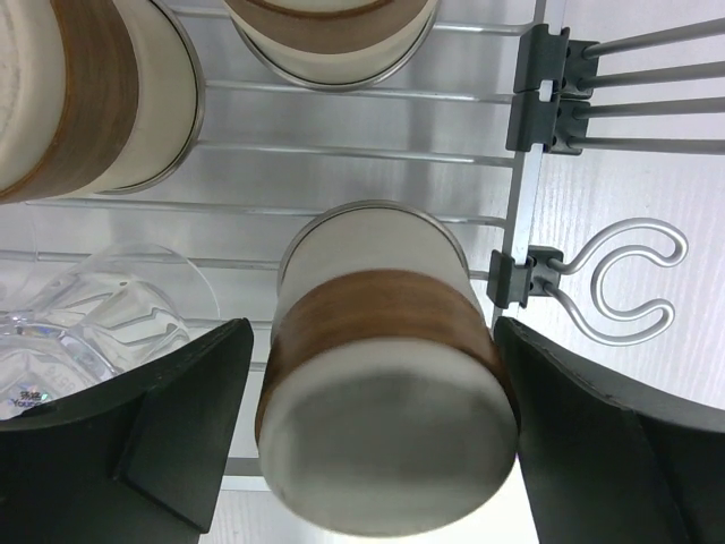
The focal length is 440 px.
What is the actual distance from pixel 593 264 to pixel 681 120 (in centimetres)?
8.0

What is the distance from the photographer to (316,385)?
95 mm

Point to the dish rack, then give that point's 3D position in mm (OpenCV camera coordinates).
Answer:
(339,152), at (-14, -57, 212)

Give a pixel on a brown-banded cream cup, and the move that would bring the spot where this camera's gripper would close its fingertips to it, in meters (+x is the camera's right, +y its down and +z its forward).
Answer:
(385, 374), offset (0.003, 0.003, -0.055)

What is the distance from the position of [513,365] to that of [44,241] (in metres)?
0.226

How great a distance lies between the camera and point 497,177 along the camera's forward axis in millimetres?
219

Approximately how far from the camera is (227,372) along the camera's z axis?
0.418ft

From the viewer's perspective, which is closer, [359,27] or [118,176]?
[359,27]

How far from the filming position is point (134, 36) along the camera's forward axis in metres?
0.118

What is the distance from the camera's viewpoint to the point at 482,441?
99 millimetres

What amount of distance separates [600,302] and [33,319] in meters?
0.188

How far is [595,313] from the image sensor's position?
241mm

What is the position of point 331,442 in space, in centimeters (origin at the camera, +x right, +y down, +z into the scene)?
(-0.8, 3.7, 9.7)

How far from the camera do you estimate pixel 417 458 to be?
0.100 m

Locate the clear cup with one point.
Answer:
(102, 329)

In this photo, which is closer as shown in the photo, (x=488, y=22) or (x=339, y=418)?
(x=339, y=418)

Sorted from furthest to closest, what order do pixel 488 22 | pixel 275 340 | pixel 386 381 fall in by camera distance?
pixel 488 22, pixel 275 340, pixel 386 381

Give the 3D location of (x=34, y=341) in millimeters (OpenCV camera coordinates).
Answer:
(-97, 20, 127)

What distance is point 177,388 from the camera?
97 millimetres

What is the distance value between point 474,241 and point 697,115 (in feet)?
0.408
